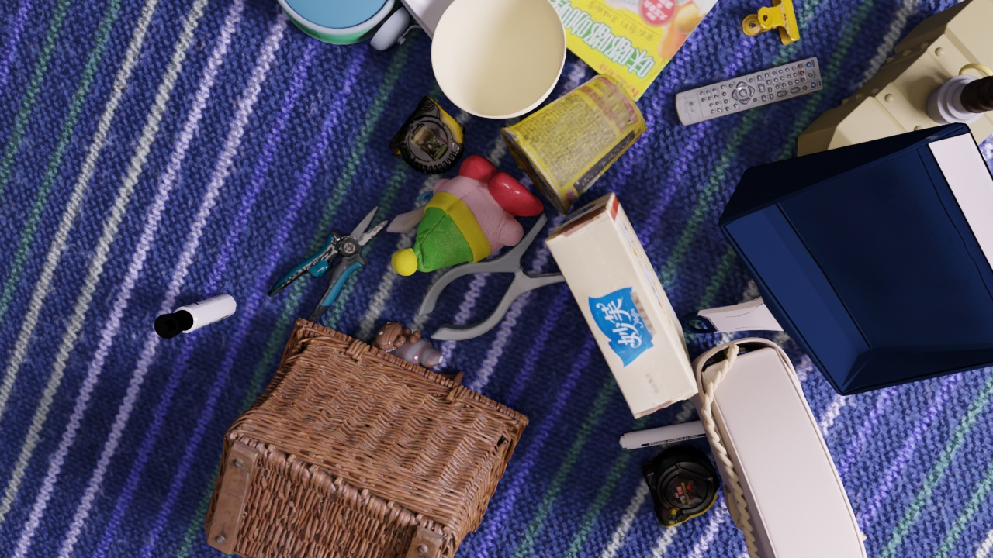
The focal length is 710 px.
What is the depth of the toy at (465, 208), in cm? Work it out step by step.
Edges: (400, 275), (515, 178)
Physical span across the line of sight ≈ 14.1 cm
Span in the image = √((515 - 400)² + (275 - 178)²) = 150 px
Distance from the camera = focal length × physical span / span in the image = 710 × 14.1 / 150 = 66.7 cm
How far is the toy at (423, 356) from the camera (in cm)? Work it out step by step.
Edges: (376, 333), (463, 373)
Physical span across the line of sight ≈ 9.7 cm
Span in the image = √((463 - 376)² + (373 - 333)²) = 96 px
Distance from the camera = focal length × physical span / span in the image = 710 × 9.7 / 96 = 71.7 cm
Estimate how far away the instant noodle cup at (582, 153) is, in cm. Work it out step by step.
Edges: (527, 176), (624, 88)
Physical span across the line of sight ≈ 12.0 cm
Span in the image = √((624 - 527)² + (176 - 88)²) = 131 px
Distance from the camera = focal length × physical span / span in the image = 710 × 12.0 / 131 = 65.0 cm
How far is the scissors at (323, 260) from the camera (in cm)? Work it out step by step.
Edges: (268, 295), (378, 207)
Physical span across the line of sight ≈ 14.3 cm
Span in the image = √((378 - 268)² + (295 - 207)²) = 141 px
Distance from the camera = focal length × physical span / span in the image = 710 × 14.3 / 141 = 72.0 cm
